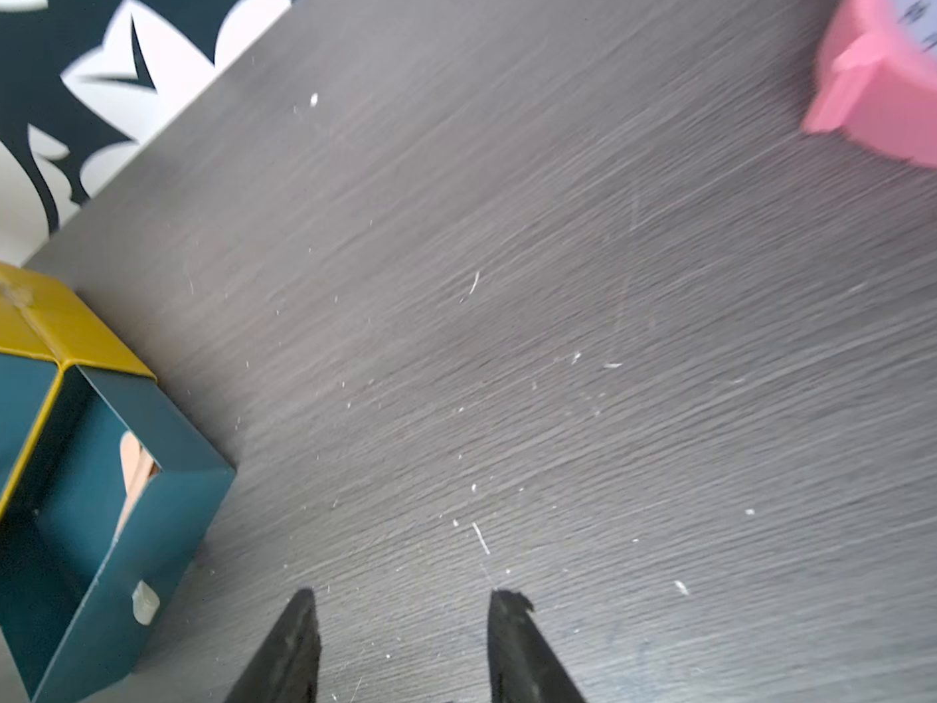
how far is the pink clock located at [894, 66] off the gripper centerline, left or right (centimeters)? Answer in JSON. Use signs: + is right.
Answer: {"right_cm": 17.6}
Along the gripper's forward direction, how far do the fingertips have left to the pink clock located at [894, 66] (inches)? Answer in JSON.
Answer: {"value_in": 5.2}
